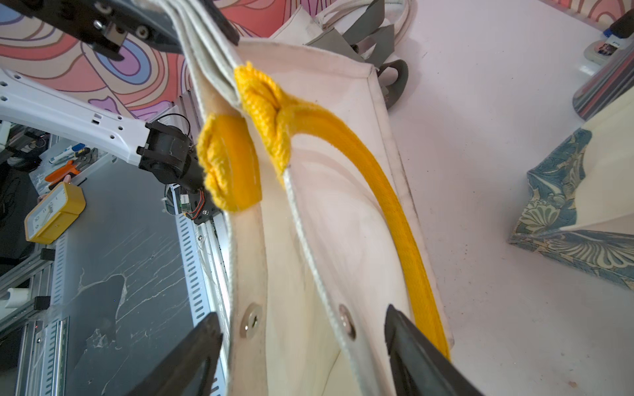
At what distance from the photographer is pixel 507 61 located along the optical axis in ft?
1.302

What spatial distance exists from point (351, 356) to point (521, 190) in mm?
391

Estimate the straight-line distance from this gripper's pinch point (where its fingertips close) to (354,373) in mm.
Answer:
25

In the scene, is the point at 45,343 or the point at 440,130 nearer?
the point at 440,130

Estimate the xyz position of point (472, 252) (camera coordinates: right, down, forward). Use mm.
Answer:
(236, 73, 316)

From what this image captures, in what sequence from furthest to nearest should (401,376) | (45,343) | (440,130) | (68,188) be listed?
(68,188) → (45,343) → (440,130) → (401,376)

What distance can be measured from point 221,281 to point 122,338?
0.234m

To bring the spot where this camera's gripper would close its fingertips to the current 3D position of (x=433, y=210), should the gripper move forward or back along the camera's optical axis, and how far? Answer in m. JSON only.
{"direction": "forward", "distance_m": 0.254}

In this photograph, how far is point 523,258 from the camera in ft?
0.974

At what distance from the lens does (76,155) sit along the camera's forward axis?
2.305 feet

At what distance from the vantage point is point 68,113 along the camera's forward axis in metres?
0.323

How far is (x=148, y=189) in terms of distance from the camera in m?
0.562

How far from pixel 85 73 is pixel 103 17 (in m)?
0.596

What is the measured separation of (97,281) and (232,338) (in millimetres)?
634

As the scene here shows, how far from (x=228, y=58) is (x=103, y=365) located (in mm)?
612

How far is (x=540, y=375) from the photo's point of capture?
25.7 centimetres

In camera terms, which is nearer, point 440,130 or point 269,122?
point 269,122

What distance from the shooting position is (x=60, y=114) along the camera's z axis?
31.8 cm

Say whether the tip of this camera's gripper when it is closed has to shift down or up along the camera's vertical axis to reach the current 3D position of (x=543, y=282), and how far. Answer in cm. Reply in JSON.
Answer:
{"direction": "down", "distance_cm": 5.0}

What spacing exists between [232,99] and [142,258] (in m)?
0.546

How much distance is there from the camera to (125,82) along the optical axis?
22.91 inches

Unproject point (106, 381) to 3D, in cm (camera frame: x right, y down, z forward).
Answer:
(-37.5, 32.3, 41.7)

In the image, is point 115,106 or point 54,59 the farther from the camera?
point 115,106

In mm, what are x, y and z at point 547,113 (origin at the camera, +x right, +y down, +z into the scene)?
(379, -124, 348)

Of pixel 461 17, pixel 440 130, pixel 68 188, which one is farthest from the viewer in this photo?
pixel 68 188

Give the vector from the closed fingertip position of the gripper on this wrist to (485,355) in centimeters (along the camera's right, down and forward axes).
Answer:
(22.3, 13.3, 18.0)

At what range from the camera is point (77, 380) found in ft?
1.433
